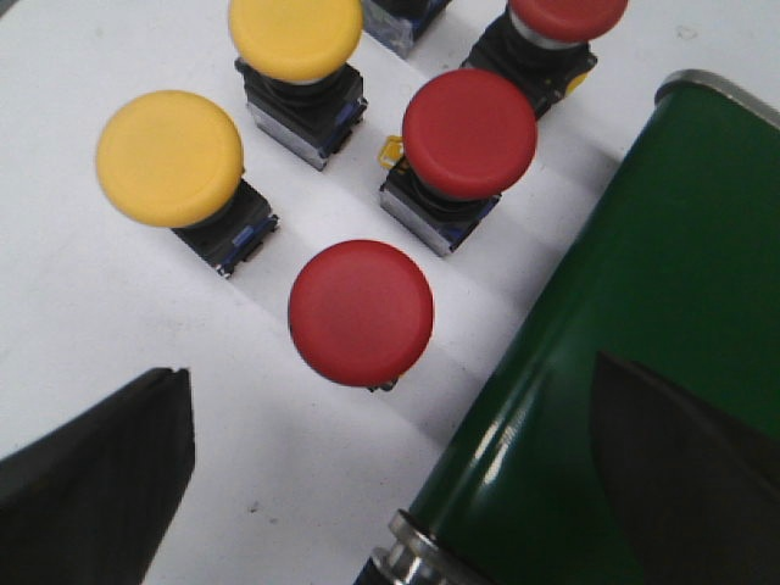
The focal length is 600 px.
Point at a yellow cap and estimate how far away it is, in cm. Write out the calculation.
Position in the image: (290, 39)
Opposite edges: (234, 40), (357, 40)
Apparent size = 357 - 234 = 123 px
True size ≈ 3.5 cm
Depth = focal length × true size / apparent size = 600 × 3.5 / 123 = 17.1 cm
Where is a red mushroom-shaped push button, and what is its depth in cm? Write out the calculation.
Position in the image: (361, 299)
Opposite edges: (361, 240), (361, 385)
Apparent size = 385 - 240 = 145 px
True size ≈ 3.8 cm
Depth = focal length × true size / apparent size = 600 × 3.8 / 145 = 15.7 cm
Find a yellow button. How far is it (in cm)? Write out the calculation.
Position in the image: (168, 161)
Opposite edges: (96, 159), (241, 159)
Apparent size = 241 - 96 = 145 px
True size ≈ 3.7 cm
Depth = focal length × true size / apparent size = 600 × 3.7 / 145 = 15.3 cm
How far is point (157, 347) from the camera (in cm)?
22.2
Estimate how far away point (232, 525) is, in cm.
21.1
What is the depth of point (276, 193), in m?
0.238
